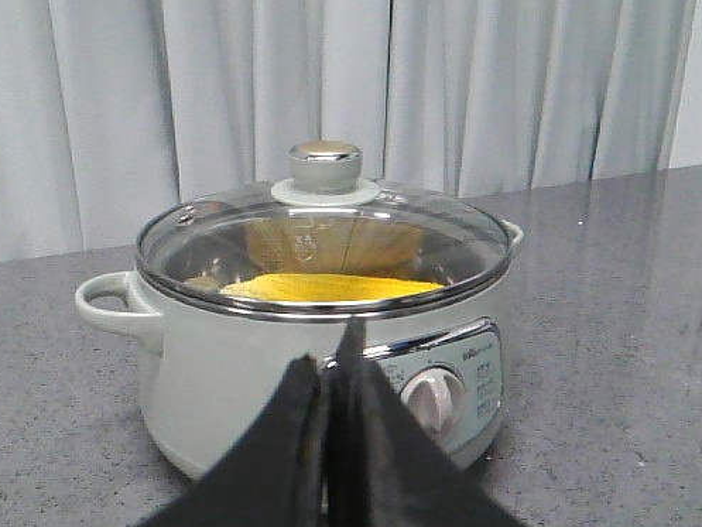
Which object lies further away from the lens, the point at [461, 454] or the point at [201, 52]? the point at [201, 52]
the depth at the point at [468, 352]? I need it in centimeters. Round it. about 38 cm
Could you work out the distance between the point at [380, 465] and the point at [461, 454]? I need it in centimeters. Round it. about 34 cm
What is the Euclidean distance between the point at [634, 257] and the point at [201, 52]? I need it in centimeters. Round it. about 56 cm
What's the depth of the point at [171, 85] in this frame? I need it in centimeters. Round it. about 80 cm
